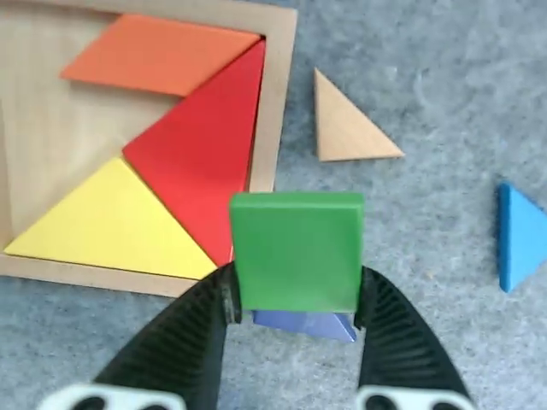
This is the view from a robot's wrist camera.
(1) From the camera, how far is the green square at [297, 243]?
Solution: Somewhere near 10.4 centimeters.
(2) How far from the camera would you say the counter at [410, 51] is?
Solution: The counter at [410, 51] sits about 14.6 centimeters away.
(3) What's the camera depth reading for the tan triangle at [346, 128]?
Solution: 14.6 centimeters from the camera.
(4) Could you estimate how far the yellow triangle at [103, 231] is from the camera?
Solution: Estimated at 15.9 centimeters.
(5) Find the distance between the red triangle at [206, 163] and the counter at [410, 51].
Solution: They're about 8.8 centimeters apart.
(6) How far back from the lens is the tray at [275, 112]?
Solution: It's roughly 14.5 centimeters from the lens.
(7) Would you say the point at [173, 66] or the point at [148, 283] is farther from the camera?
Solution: The point at [148, 283] sits farther back.
